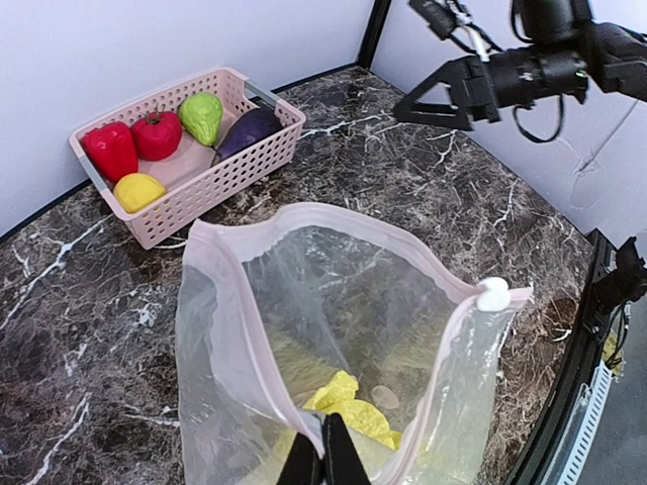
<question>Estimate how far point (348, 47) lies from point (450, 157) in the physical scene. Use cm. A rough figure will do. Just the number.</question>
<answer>39</answer>
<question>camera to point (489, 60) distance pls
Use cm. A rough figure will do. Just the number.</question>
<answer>26</answer>
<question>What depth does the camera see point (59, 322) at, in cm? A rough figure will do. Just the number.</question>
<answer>33</answer>
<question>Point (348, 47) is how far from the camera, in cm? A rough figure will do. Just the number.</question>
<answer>76</answer>
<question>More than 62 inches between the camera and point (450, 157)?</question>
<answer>nope</answer>
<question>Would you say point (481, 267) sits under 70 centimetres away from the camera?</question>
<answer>yep</answer>
